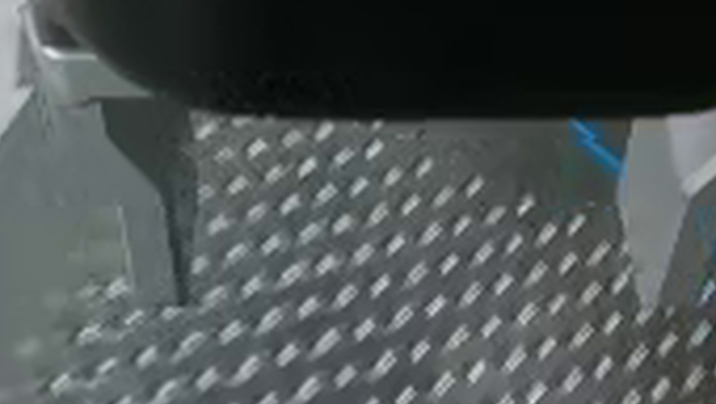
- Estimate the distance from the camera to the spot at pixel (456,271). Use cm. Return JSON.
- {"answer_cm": 44.6}
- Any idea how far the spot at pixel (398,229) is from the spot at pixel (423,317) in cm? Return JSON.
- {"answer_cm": 3.8}
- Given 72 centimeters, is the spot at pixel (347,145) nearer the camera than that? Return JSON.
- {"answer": true}
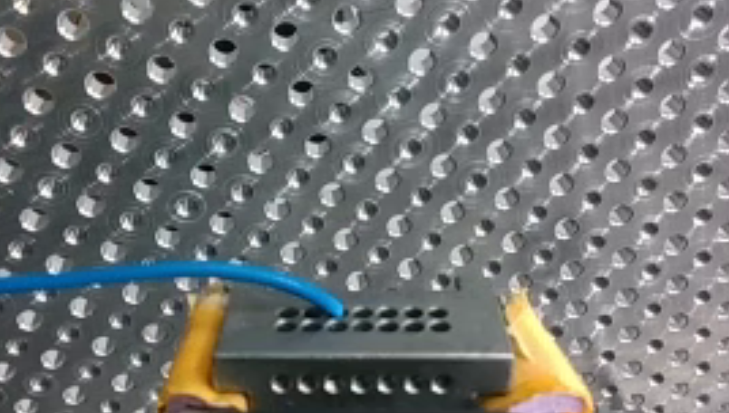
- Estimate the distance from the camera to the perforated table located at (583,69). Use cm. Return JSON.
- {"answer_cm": 27.2}
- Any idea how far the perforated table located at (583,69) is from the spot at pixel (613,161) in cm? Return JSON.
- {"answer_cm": 4.0}
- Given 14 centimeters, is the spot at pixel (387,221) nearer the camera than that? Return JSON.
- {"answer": false}
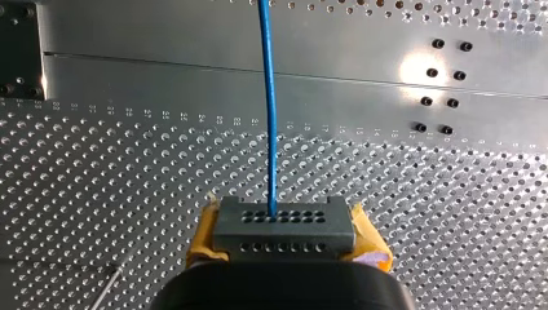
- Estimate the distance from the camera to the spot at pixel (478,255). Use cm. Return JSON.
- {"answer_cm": 49.2}
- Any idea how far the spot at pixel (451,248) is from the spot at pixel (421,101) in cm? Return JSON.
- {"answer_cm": 19.4}
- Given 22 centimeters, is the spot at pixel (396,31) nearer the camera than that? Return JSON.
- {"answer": false}
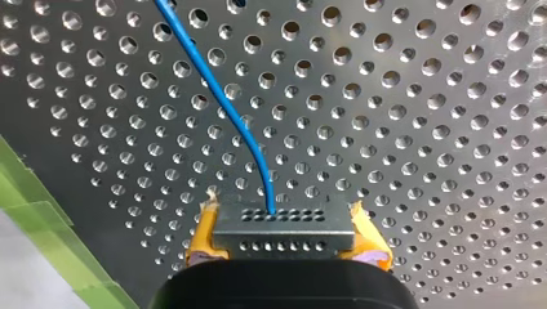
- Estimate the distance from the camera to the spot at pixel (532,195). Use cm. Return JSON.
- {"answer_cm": 24.0}
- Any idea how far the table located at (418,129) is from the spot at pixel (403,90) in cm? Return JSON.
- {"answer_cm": 2.6}
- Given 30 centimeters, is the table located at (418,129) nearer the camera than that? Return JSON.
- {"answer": true}
